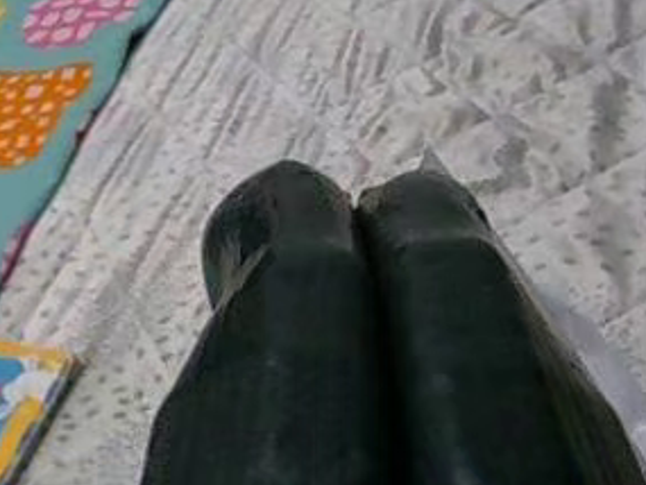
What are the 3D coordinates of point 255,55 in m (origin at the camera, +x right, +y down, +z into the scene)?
(-0.061, -0.164, 0.805)

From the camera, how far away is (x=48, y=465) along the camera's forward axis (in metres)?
0.556

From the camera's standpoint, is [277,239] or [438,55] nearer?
[277,239]

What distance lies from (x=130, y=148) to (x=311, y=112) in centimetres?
15.3

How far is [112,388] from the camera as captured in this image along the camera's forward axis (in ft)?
1.921

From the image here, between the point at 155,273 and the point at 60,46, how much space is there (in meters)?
0.347

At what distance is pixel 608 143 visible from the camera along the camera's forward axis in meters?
0.637

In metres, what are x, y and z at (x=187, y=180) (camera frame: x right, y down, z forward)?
(-0.106, -0.047, 0.706)

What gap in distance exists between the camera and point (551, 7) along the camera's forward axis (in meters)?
0.759

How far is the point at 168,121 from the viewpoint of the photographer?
76.5cm

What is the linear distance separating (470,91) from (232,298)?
65.4 cm

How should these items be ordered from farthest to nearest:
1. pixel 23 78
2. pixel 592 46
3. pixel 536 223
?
pixel 23 78 → pixel 592 46 → pixel 536 223

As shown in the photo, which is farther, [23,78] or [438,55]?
[23,78]

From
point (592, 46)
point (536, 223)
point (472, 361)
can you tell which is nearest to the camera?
point (472, 361)

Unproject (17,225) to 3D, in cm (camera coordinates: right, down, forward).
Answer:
(-23.9, -1.2, 71.0)

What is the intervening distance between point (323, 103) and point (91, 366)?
0.279 metres

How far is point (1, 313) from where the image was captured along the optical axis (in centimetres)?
65.3

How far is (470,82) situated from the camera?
2.351 feet

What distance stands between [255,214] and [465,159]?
0.583 m

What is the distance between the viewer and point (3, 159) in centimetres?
77.3

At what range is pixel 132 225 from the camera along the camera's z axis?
26.98 inches

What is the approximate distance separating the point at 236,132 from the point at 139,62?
0.536 ft

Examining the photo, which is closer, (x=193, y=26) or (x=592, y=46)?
(x=592, y=46)
